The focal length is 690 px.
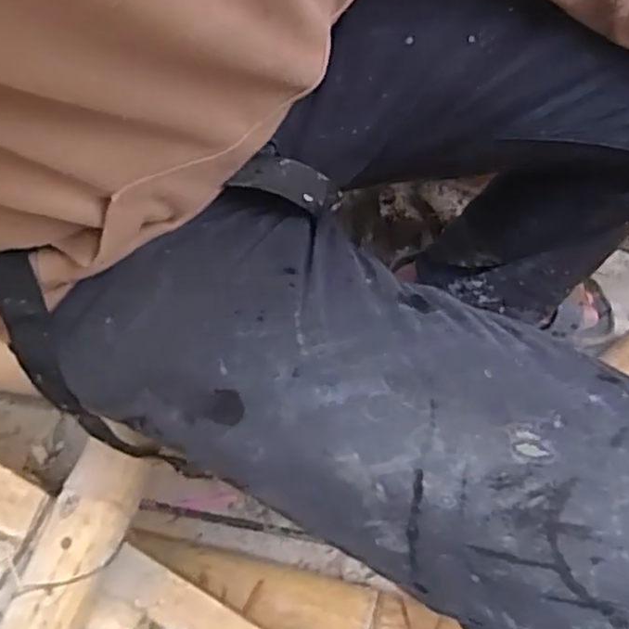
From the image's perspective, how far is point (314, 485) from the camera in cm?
33.3

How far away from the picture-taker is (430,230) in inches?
33.39

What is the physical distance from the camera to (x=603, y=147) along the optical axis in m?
0.436

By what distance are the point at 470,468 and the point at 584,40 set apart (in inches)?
10.81

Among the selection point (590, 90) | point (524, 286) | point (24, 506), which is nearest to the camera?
point (590, 90)

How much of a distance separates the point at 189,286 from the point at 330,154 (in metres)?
0.140

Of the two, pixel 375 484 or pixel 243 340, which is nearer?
pixel 375 484

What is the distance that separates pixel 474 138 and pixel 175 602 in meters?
0.435

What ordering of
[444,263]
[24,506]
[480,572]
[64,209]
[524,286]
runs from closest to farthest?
[480,572] → [64,209] → [24,506] → [524,286] → [444,263]

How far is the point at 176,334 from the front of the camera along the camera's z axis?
1.218 ft

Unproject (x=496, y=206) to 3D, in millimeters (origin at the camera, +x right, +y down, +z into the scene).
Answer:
(162, -96, 589)

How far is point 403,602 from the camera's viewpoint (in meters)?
0.692

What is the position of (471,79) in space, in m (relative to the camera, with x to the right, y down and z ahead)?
(0.106, -0.157, 0.434)

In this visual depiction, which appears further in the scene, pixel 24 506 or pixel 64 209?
pixel 24 506

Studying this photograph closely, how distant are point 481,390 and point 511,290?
350 millimetres

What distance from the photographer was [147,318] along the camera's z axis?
0.383 meters

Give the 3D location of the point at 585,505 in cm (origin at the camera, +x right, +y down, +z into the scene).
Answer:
(11.0, 7.5, 28.3)

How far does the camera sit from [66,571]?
550 millimetres

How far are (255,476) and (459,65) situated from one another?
28.2cm

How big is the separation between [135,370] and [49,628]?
0.257 m

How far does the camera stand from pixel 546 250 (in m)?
0.586

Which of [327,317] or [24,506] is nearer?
[327,317]

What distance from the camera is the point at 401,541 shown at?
32.1 centimetres
